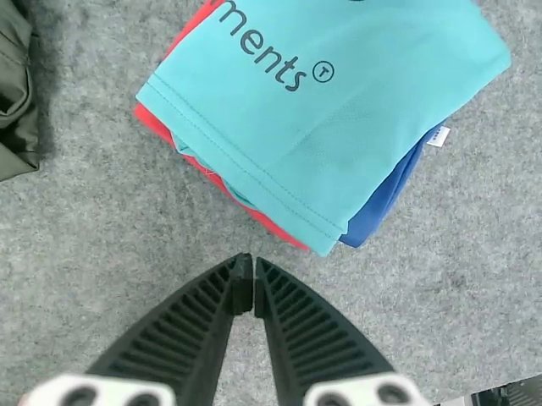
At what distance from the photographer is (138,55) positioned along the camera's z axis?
247 millimetres

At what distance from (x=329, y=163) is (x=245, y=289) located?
101 millimetres

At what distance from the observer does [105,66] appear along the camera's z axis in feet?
0.800

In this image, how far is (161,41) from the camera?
24.9 centimetres

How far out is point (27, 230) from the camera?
0.245 m

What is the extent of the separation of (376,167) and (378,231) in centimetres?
10.0

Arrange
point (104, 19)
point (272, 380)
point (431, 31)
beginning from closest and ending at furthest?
point (431, 31) < point (104, 19) < point (272, 380)

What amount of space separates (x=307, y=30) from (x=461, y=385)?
11.98 inches

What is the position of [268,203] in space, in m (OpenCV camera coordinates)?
(-0.006, 0.000, 0.198)

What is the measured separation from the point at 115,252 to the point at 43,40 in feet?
0.460

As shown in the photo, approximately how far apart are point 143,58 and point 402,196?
0.209 meters

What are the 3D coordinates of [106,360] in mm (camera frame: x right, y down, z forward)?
(-37, 34, 82)

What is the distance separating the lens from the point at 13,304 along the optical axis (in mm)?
248

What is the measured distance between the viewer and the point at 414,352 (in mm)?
310

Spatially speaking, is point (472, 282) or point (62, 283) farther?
point (472, 282)

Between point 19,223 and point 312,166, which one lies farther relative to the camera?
point 19,223

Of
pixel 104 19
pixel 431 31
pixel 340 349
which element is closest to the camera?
pixel 340 349

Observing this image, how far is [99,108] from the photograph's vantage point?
24.6 cm

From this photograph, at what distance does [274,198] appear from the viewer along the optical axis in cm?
19.9

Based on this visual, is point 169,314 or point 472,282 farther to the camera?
point 472,282

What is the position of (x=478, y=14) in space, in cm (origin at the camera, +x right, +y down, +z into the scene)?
(10.5, -10.0, 20.2)

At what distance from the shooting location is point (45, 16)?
234mm
